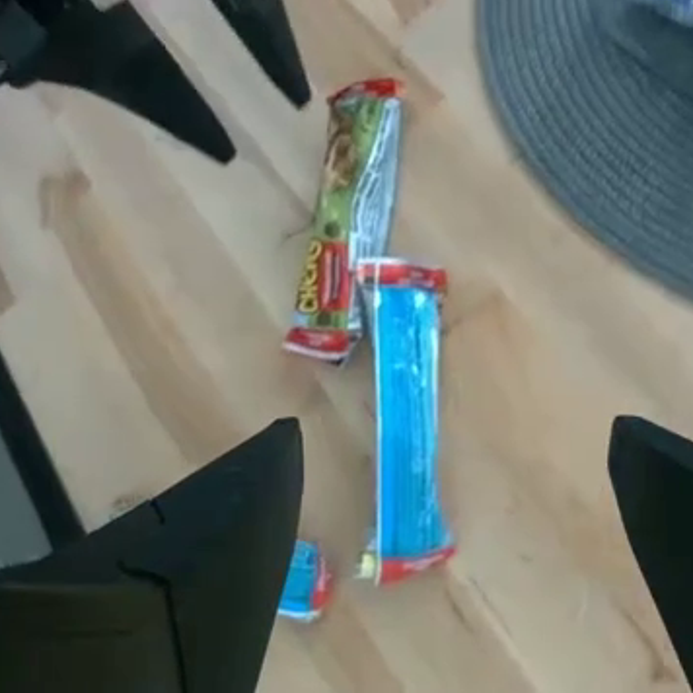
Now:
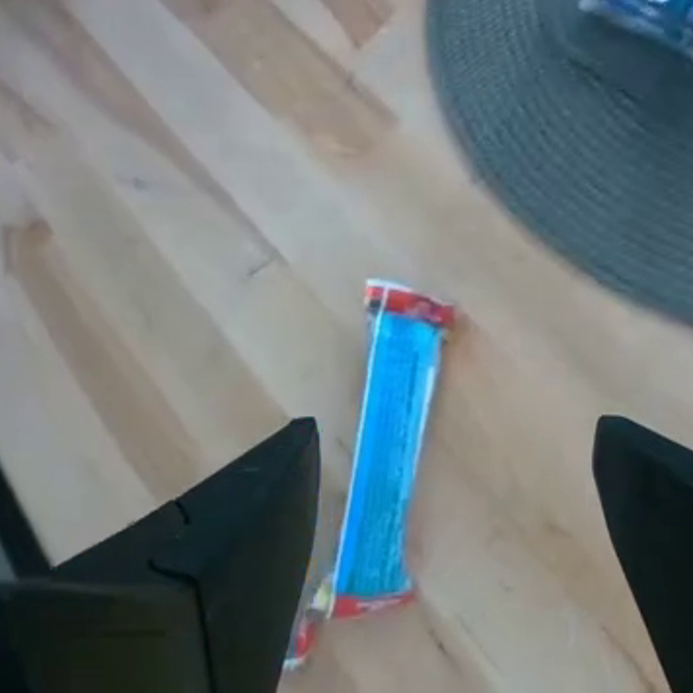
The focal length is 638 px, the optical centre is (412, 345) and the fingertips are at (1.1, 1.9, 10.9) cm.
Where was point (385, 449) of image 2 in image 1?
[405, 411]
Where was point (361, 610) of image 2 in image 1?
[407, 571]
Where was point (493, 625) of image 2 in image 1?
[511, 593]
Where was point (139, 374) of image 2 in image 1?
[169, 328]
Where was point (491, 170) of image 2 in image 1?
[532, 151]
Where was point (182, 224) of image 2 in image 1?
[219, 186]
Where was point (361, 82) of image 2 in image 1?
[407, 57]
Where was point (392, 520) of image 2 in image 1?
[422, 481]
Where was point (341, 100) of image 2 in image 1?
[387, 74]
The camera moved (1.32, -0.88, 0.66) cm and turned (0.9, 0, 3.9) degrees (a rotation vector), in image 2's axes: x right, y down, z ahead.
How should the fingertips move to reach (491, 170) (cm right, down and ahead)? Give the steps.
In image 1: (532, 151)
Lens distortion: small
With the camera's turn undone = (532, 151) rotated by (-0.9, 0, -3.9) degrees = (518, 154)
Parallax in x = 518 - 491 = 27 px
Pixels from centre = 518 - 412 = 106 px
Depth = (focal length × move right - pixels from centre × move ahead) / parallax = (638 × 1.32 - 106 × 0.66) / 27 = (842.16 - 69.96) / 27 = 772.2 / 27 = 28.6 cm
Right of the camera = (x - centre x) × depth / focal length = (491 - 412) × 28.6 / 638 = 3.5 cm
Down from the camera = (y - centre y) × depth / focal length = (170 - 345) × 28.6 / 638 = -7.8 cm
Offset = (right, down, depth) - fingertips = (3.5, -7.8, 28.6) - (1.1, 1.9, 10.9) = (2.4, -9.7, 17.7) cm
Between the fingers? no
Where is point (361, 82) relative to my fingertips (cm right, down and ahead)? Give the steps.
In image 1: (407, 57)
Lens distortion: small
With the camera's turn undone = (407, 57) rotated by (-0.9, 0, -3.9) degrees = (388, 70)
Parallax in x = 388 - 361 = 27 px
Pixels from centre = 388 - 412 = -24 px
Depth = (focal length × move right - pixels from centre × move ahead) / parallax = (638 × 1.32 - (-24) × 0.66) / 27 = (842.16 - (-15.84)) / 27 = 858 / 27 = 31.8 cm
Right of the camera = (x - centre x) × depth / focal length = (361 - 412) × 31.8 / 638 = -2.5 cm
Down from the camera = (y - centre y) × depth / focal length = (82 - 345) × 31.8 / 638 = -13.1 cm
Offset = (right, down, depth) - fingertips = (-2.5, -13.1, 31.8) - (1.1, 1.9, 10.9) = (-3.6, -15.0, 20.9) cm
Between the fingers? no
